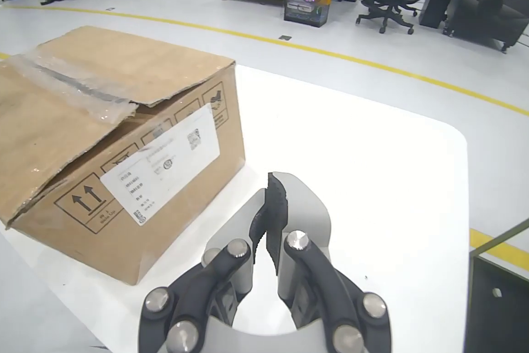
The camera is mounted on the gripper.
For this image, determine the depth of the white printed label at column 153, row 175. Roughly 8.5 inches.
Next: overall length of the white printed label at column 153, row 175. Roughly 5.0 inches.
How far off is the white printed label at column 153, row 175 from the cardboard box at column 98, row 182? Roughly 2.0 inches.
